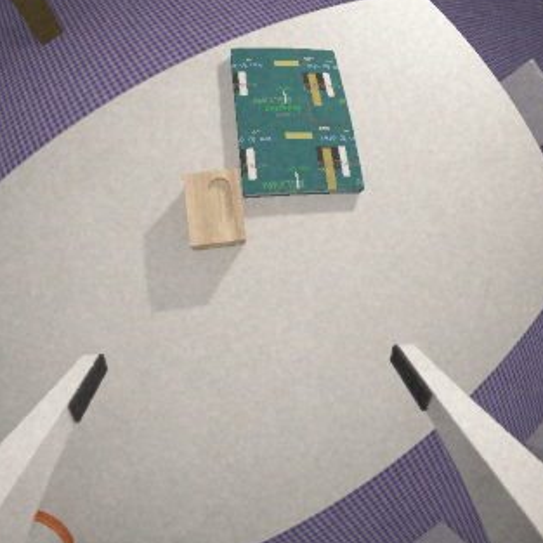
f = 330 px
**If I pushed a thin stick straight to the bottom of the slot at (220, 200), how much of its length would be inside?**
0.006m

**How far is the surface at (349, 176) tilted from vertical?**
90 degrees

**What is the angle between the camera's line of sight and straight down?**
9 degrees

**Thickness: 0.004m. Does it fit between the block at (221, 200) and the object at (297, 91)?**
yes

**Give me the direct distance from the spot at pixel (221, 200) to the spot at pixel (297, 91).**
0.181m

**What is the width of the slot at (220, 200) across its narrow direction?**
0.023m

